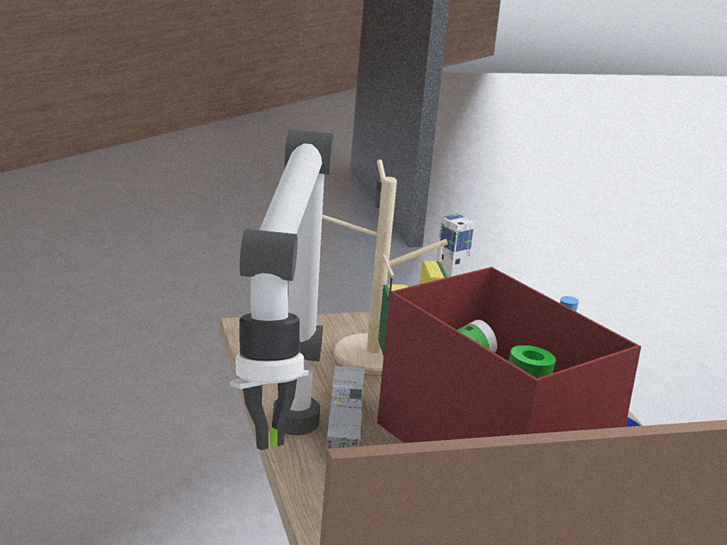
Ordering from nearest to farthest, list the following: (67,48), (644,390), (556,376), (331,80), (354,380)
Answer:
(556,376) → (354,380) → (644,390) → (67,48) → (331,80)

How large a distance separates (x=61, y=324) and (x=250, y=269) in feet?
7.332

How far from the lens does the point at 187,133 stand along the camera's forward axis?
513.7 cm

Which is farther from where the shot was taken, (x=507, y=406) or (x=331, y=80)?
(x=331, y=80)

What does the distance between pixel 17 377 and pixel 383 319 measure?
154.9 cm

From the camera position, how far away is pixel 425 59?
3893 millimetres

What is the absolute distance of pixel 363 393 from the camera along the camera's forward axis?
1.794 metres

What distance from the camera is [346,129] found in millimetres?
5388

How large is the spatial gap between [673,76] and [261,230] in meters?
5.982

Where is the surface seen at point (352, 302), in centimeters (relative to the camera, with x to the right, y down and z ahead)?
(-3.4, 9.4, 369.0)

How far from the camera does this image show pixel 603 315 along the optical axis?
12.320 feet

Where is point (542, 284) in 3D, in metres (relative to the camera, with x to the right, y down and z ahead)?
(0.595, 0.041, 3.938)

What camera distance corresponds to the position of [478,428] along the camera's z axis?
1.600 meters

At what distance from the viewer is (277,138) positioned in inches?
203.84

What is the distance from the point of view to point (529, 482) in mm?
1347

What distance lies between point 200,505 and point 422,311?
1184 millimetres

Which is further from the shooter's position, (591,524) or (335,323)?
(335,323)
